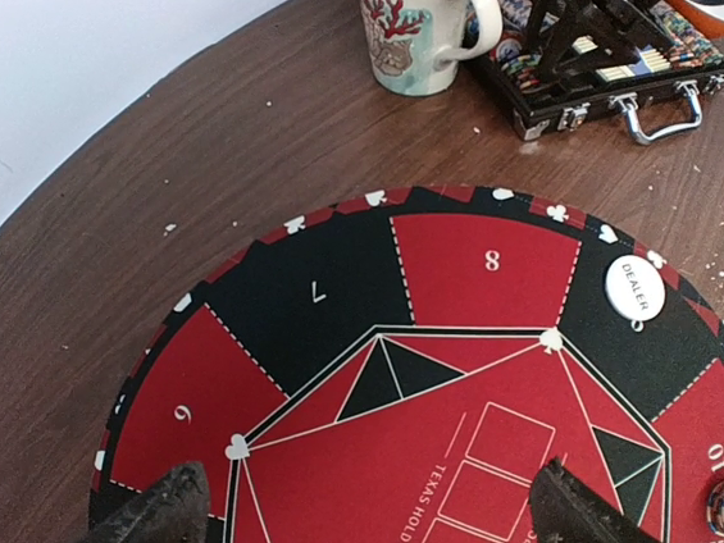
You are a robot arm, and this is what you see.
Q1. Estimate depth: the spot at pixel (461, 243). Use a full sentence.
A1. In this image, the depth of the spot at pixel (461, 243) is roughly 28.1 cm.

Q2. What's the distance from my viewpoint to the spot at pixel (408, 126)? Use a full sentence.
A2. In this image, the depth of the spot at pixel (408, 126) is roughly 32.9 cm.

Q3. At what distance from the camera does the spot at pixel (632, 331) appear? Use a full sentence.
A3. From the viewpoint of this photo, the spot at pixel (632, 331) is 24.4 cm away.

Q4. Estimate the distance from the camera to the spot at pixel (590, 464). Use a full sentence.
A4. The spot at pixel (590, 464) appears at a camera distance of 21.5 cm.

Q5. Can you tell me whether the spot at pixel (504, 488) or the spot at pixel (328, 133) is closer to the camera? Use a full sentence.
A5. Between the spot at pixel (328, 133) and the spot at pixel (504, 488), the nearer to the camera turns out to be the spot at pixel (504, 488).

Q6. Work out how far the spot at pixel (614, 355) is from the camera's viewpoint. Use a full sentence.
A6. In this image, the depth of the spot at pixel (614, 355) is roughly 24.0 cm.

